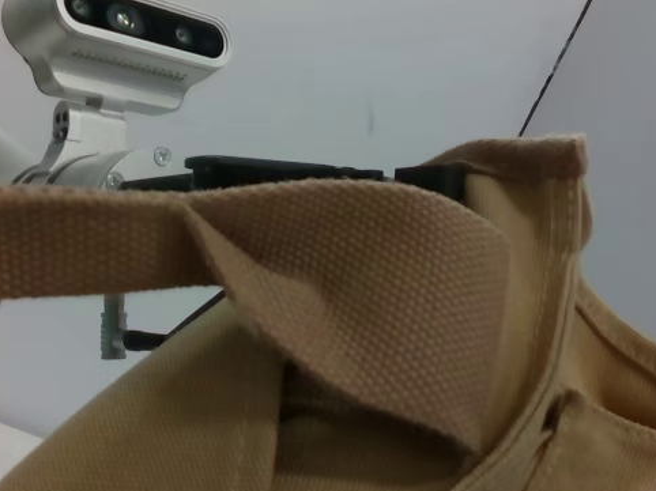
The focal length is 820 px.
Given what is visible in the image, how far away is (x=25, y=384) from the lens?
76.5 centimetres

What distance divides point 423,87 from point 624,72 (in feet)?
0.651

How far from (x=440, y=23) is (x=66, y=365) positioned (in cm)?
50.0

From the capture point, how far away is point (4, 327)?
2.450 feet

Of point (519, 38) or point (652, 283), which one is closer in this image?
point (652, 283)

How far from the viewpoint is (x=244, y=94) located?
2.601ft

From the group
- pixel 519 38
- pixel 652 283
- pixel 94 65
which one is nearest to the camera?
pixel 94 65

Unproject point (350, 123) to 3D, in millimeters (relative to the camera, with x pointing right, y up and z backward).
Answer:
(23, 124, -835)

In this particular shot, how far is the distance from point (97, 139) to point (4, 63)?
0.431 metres

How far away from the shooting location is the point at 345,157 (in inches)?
33.07

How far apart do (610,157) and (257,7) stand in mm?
368

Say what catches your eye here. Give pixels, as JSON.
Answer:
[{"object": "handle", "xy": [44, 244]}, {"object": "bag", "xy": [289, 469]}]

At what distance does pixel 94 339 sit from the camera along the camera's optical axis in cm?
78.4

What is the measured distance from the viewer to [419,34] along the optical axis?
842mm

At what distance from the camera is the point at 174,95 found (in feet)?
1.211

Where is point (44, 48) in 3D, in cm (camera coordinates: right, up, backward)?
(-10.9, 7.6, -32.0)

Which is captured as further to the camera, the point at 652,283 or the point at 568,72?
the point at 568,72

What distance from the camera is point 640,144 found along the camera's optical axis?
0.784 meters
